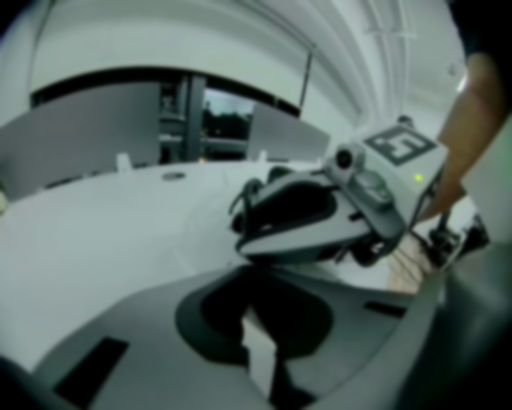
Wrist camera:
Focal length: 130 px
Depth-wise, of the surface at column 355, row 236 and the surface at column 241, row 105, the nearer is the surface at column 355, row 236.
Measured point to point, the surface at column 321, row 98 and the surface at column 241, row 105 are 870 mm apart.
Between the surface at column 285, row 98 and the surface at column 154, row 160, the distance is 964 mm.
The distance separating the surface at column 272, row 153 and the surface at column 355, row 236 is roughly 615 mm.
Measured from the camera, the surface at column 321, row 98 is 984 mm away.
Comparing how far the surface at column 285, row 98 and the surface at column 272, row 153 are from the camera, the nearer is the surface at column 272, row 153.
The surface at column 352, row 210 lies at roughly 86 mm from the camera.
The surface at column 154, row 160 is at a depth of 322 mm.
